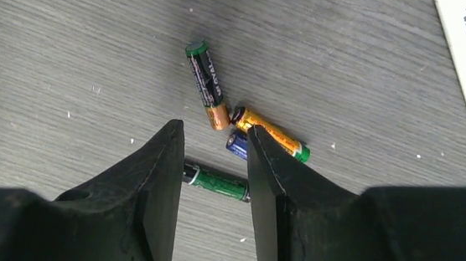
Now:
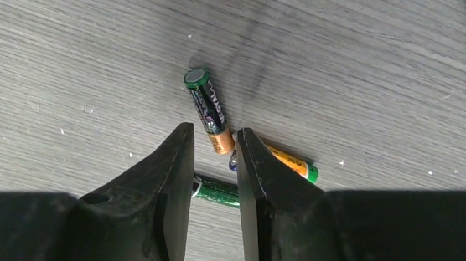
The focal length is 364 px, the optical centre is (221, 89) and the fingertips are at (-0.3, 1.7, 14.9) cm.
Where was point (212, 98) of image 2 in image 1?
[210, 68]
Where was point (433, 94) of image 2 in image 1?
[409, 66]
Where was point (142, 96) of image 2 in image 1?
[147, 73]
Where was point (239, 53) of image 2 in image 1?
[234, 27]
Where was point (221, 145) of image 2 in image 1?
[218, 119]
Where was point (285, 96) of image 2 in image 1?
[276, 71]
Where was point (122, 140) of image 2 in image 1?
[125, 124]
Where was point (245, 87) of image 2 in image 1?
[240, 61]
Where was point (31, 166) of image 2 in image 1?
[34, 157]
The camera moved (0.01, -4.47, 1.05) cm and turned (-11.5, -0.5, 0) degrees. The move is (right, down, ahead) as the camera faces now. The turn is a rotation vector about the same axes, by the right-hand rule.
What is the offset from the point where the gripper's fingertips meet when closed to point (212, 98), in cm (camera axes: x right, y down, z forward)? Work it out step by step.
Match in image 1: (210, 68)
Lens distortion: small
Without the rotation = (210, 68) rotated by (11.5, 0.5, 0) degrees = (213, -7)
Shift in y = -7 − 98 = -105 px
Pixels from centre = -7 − 89 = -96 px
Depth = (focal length × move down − pixels from centre × move ahead) / shift = (364 × (-4.47) − (-96) × 1.05) / (-105) = (-1627.08 − (-100.8)) / (-105) = -1526.28 / (-105) = 14.5 cm
Right of the camera = (x − centre x) × depth / focal length = (212 − 221) × 14.5 / 364 = -0.4 cm
Down from the camera = (y − centre y) × depth / focal length = (98 − 89) × 14.5 / 364 = 0.4 cm
Offset = (right, down, depth) − fingertips = (-0.4, 0.4, 14.5) − (-0.3, 1.7, 14.9) = (-0.1, -1.3, -0.4) cm
If I closed now, would that point be between the fingertips? maybe
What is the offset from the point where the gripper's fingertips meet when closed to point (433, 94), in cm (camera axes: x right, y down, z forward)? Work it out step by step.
Match in image 1: (409, 66)
Lens distortion: small
Without the rotation = (409, 66) rotated by (11.5, 0.5, 0) degrees = (420, -10)
Shift in y = -10 − 94 = -104 px
Pixels from centre = -10 − 89 = -99 px
Depth = (focal length × move down − pixels from centre × move ahead) / shift = (364 × (-4.47) − (-99) × 1.05) / (-104) = (-1627.08 − (-103.95)) / (-104) = -1523.13 / (-104) = 14.6 cm
Right of the camera = (x − centre x) × depth / focal length = (433 − 221) × 14.6 / 364 = 8.5 cm
Down from the camera = (y − centre y) × depth / focal length = (94 − 89) × 14.6 / 364 = 0.2 cm
Offset = (right, down, depth) − fingertips = (8.5, 0.2, 14.6) − (-0.3, 1.7, 14.9) = (8.8, -1.5, -0.3) cm
If I closed now, would that point be between the fingertips? no
